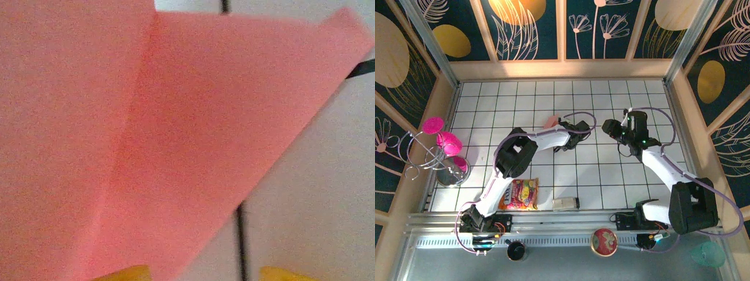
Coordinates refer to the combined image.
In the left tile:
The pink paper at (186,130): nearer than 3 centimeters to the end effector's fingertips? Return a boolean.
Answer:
false
